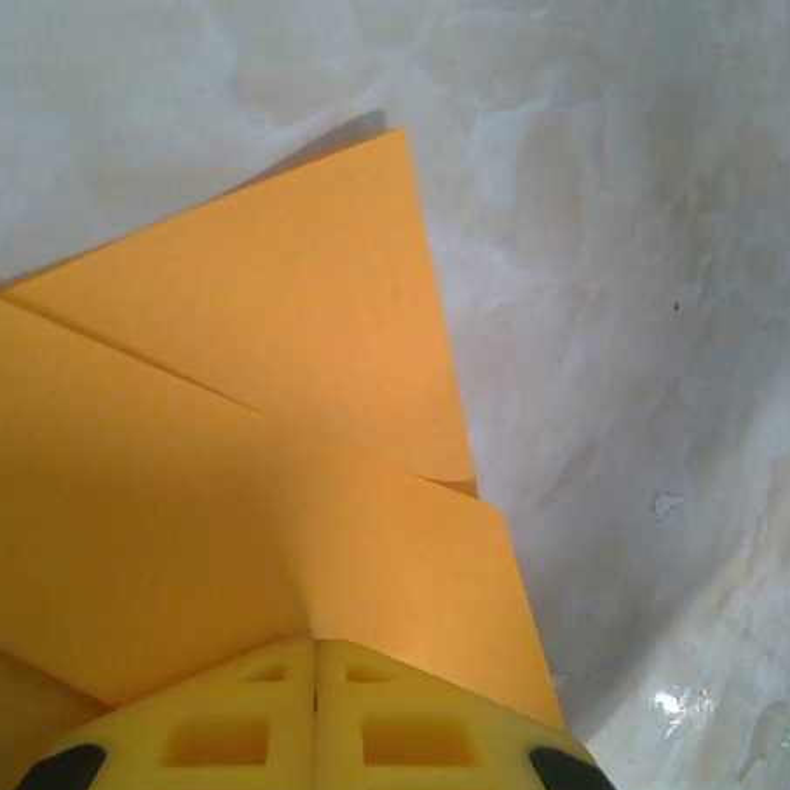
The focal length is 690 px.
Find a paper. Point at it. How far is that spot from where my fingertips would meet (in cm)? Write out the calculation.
Where the fingertips would meet: at (315, 674), depth ~ 9.4 cm
Paper: at (105, 518), depth ~ 6.7 cm
Forward = object depth - fingertip depth = 6.7 - 9.4 = -2.7 cm
Right of the fingertips ~ -2.1 cm
Down from the fingertips ~ -2.5 cm
Total distance = sqrt(forward**2 + right**2 + down**2) = sqrt((-2.7)**2 + (-2.1)**2 + (-2.5)**2) = 4.2 cm
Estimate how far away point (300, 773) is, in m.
0.061
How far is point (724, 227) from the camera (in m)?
0.160
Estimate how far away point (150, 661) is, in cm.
7.4
